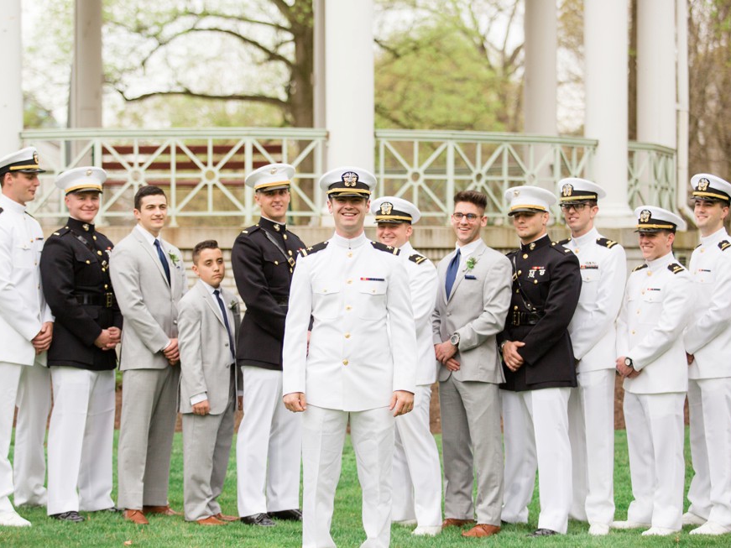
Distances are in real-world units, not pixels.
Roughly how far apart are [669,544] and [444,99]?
2651 cm

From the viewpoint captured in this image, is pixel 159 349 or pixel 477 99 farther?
pixel 477 99

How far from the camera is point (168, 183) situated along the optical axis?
21.5 metres

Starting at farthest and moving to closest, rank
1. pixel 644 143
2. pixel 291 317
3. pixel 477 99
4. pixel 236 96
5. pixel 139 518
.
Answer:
pixel 477 99 → pixel 236 96 → pixel 644 143 → pixel 139 518 → pixel 291 317

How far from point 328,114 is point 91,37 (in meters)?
6.62

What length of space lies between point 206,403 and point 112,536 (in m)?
1.15

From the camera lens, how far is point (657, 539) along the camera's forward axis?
25.1ft

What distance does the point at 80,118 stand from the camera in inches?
757

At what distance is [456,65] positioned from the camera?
33.8 m

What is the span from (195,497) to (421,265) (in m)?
2.31

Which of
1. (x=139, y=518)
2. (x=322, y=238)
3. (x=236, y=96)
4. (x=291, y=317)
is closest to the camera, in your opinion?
(x=291, y=317)

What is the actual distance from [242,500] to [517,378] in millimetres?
2136

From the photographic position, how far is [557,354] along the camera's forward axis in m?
8.01

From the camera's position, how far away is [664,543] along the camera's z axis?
748 centimetres

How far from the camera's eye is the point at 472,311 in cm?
823

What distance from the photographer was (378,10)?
100 ft

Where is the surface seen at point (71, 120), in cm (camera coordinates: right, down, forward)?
(-489, -256, 1945)

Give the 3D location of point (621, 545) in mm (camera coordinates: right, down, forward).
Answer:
(1616, 1711, 7381)

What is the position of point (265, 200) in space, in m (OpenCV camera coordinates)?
(-0.74, -0.55, 8.62)

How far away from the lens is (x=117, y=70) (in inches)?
1057

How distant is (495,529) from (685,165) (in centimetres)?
1286

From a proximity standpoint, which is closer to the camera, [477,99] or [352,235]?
[352,235]

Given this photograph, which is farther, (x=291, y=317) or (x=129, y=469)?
(x=129, y=469)
